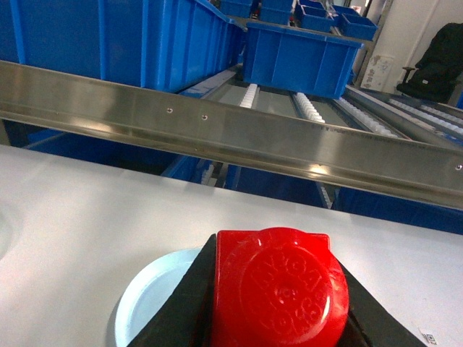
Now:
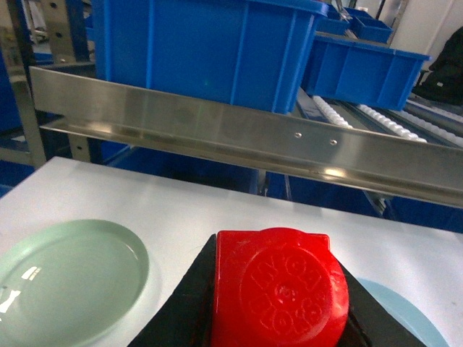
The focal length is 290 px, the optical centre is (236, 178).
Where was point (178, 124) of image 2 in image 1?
[54, 100]
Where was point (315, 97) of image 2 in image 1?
[251, 85]
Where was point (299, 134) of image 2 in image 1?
[171, 110]
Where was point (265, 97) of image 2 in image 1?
[131, 71]
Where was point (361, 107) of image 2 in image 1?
[297, 94]
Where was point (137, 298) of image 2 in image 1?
out of view
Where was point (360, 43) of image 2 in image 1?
[292, 30]
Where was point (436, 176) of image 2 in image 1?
[313, 154]
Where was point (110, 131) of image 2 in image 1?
out of view
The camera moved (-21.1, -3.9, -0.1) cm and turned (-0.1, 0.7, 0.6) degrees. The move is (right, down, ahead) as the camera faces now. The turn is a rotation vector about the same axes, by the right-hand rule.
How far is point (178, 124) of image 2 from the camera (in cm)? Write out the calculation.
In image 1: (54, 100)
Lens distortion: small
Without the rotation = (54, 100) rotated by (0.1, -0.7, -0.6) degrees = (48, 101)
Shift in x = 48 - 178 = -130 px
Pixels from centre = 48 - 236 = -188 px
Depth = (focal length · move right - pixels from centre · move ahead) / shift = (290 · (-21.1) - (-188) · (-0.1)) / (-130) = (-6119 - 18.8) / (-130) = -6137.8 / (-130) = 47.2 cm
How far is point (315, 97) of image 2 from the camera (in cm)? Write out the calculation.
In image 1: (251, 85)
Lens distortion: small
Without the rotation = (251, 85) rotated by (0.1, -0.7, -0.6) degrees = (246, 84)
Shift in x = 246 - 315 = -69 px
Pixels from centre = 246 - 236 = 10 px
Depth = (focal length · move right - pixels from centre · move ahead) / shift = (290 · (-21.1) - 10 · (-0.1)) / (-69) = (-6119 - (-1)) / (-69) = -6118 / (-69) = 88.7 cm
